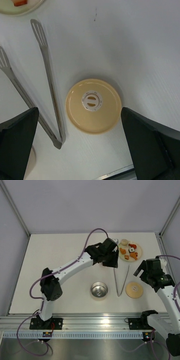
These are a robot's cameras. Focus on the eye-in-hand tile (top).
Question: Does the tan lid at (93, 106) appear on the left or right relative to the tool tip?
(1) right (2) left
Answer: 1

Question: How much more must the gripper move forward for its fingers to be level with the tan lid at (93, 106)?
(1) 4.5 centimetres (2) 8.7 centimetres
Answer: 2

